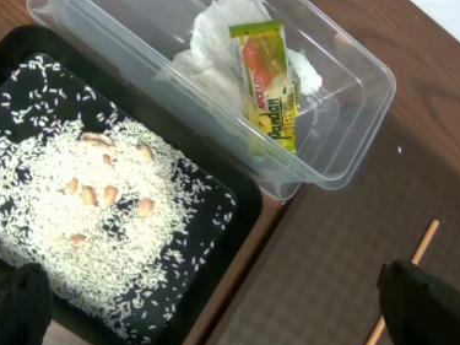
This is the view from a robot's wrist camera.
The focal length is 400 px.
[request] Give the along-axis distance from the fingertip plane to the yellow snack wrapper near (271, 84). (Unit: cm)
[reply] Approx. 31.0 cm
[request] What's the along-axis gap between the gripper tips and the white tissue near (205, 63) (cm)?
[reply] Approx. 32.7 cm
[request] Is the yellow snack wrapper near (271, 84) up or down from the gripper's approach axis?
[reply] Down
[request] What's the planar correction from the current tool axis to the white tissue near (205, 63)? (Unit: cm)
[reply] Left 0.8 cm, down 3.4 cm
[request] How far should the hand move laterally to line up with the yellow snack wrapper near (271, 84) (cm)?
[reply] Right 5.8 cm
